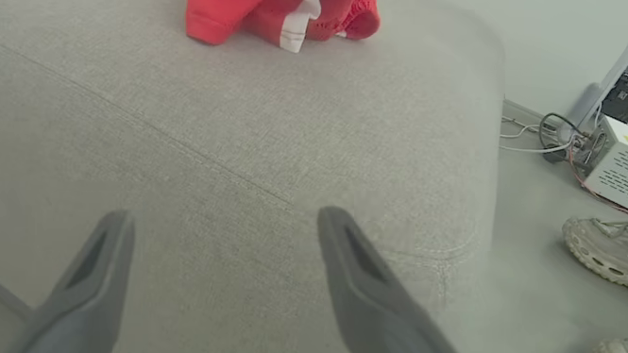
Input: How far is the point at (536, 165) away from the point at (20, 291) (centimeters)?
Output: 138.4
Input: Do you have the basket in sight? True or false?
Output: false
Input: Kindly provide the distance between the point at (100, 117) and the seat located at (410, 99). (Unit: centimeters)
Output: 25.7
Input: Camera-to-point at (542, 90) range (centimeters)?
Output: 152.3
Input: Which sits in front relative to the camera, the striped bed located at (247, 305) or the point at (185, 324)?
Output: striped bed not found
